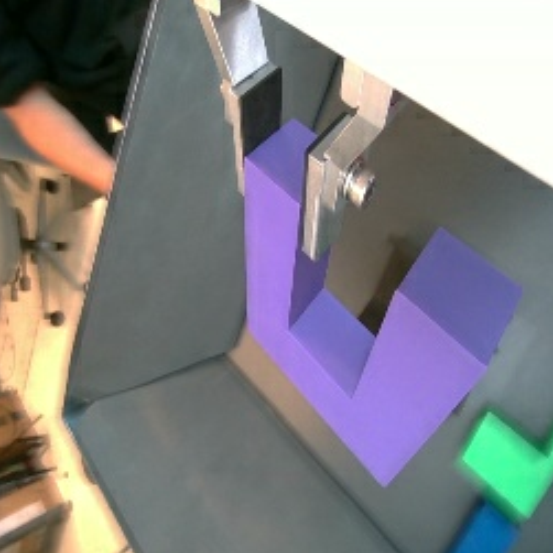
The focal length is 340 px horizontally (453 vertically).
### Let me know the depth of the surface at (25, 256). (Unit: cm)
241.4

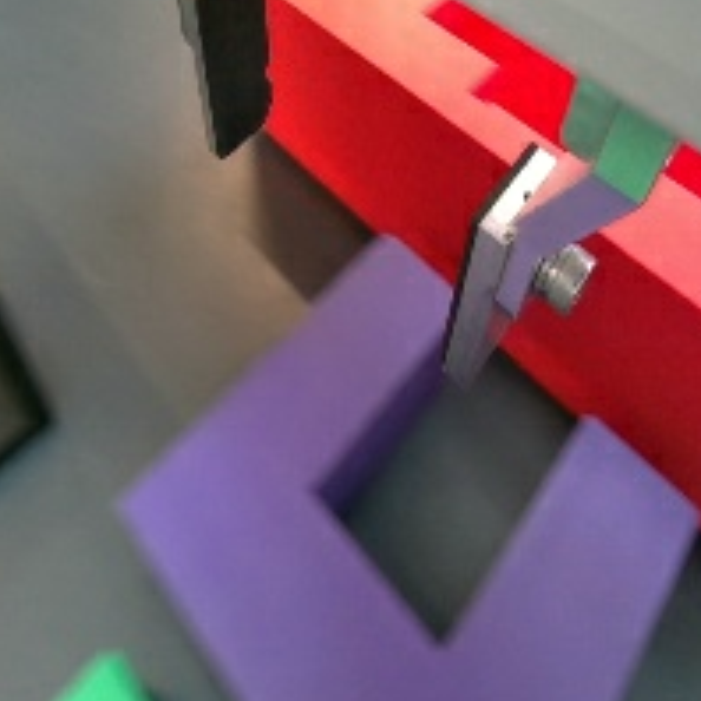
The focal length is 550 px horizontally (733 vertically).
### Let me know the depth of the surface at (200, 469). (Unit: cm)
13.3

